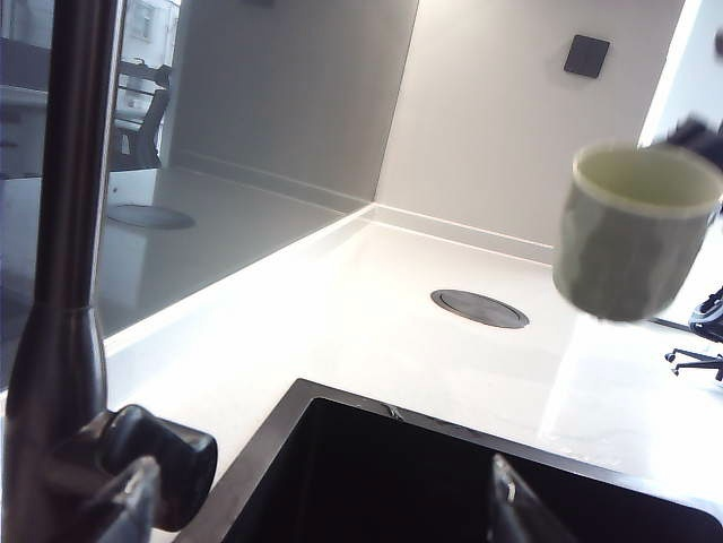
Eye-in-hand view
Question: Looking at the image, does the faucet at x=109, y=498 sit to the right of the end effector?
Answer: No

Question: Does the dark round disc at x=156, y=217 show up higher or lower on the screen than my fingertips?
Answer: Higher

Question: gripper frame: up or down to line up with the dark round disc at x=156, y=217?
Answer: Down

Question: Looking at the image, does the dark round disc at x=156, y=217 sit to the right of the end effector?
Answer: No

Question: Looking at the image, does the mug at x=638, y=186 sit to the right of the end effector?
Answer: Yes

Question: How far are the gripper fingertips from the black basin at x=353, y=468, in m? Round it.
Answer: 0.40 meters

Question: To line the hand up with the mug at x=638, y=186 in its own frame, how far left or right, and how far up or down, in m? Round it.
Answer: 0.19 meters right / 0.04 meters down

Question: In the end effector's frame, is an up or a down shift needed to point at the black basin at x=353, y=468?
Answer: Down

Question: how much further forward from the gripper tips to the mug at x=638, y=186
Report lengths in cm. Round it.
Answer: 28 centimeters

